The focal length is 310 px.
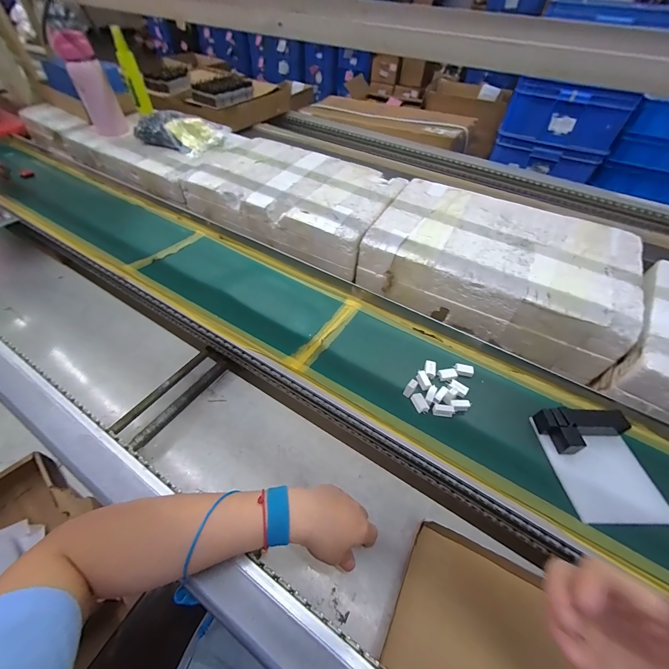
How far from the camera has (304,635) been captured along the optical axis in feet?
0.892

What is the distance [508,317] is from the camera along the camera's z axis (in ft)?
1.744

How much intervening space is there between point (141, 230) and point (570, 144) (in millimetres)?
1715

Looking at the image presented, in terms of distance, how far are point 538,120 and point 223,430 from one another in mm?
1680

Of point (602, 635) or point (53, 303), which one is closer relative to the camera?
point (602, 635)

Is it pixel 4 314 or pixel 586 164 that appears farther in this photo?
pixel 586 164

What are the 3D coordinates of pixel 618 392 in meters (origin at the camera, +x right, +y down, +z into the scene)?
(0.432, 0.088, 0.471)

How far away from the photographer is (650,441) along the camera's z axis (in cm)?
41.9

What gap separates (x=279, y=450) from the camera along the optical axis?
0.490 m

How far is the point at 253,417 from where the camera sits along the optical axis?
52.3cm

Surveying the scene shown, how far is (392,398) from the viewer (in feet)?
1.433

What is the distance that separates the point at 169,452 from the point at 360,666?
0.377 meters

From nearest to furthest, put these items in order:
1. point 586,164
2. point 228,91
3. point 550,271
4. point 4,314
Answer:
point 550,271 → point 4,314 → point 228,91 → point 586,164

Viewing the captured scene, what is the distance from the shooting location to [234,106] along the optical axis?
3.727 feet

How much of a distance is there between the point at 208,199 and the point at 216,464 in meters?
0.591

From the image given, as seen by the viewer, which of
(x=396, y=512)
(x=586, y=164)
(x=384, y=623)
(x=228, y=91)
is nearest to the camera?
(x=384, y=623)

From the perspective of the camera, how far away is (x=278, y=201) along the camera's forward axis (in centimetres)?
66.4

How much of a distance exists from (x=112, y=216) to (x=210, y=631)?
1156mm

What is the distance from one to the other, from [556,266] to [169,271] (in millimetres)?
701

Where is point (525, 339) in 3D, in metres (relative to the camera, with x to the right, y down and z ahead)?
(0.332, 0.009, 0.539)

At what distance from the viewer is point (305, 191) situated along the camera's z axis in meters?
0.683

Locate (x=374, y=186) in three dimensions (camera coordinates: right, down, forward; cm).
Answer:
(9.1, -33.5, 70.3)
